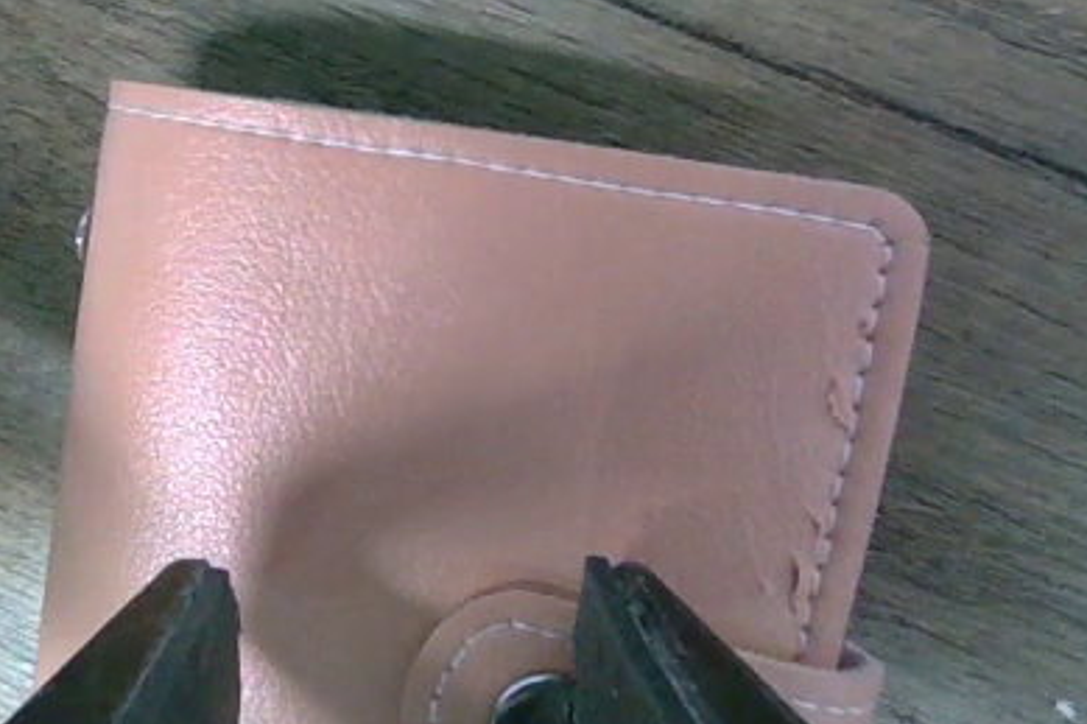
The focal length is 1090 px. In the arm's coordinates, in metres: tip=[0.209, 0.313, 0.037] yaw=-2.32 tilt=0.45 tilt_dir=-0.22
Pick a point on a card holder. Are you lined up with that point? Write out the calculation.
Card holder: pixel (454, 378)
Going straight down, the gripper lands at: (418, 615)
Error right in the image ≈ 0.003 m
Error up in the image ≈ 0.022 m
Image right, in the arm's axes = (cos(yaw), sin(yaw)) = (cos(-2.32), sin(-2.32)) = (-0.681, -0.732)
Image up, in the arm's axes = (-sin(yaw), cos(yaw)) = (0.732, -0.681)
Move = error right · image right + error up · image up = 0.003 · (-0.681, -0.732) + 0.022 · (0.732, -0.681) = (0.014, -0.017) m
New position = tip + move = (0.209, 0.313) + (0.014, -0.017) = (0.223, 0.296) m
Length of the move = √(0.014² + (-0.017)²) = 0.022 m
Lined up (within 0.02 m)? 0.022 ≥ 0.02, so no
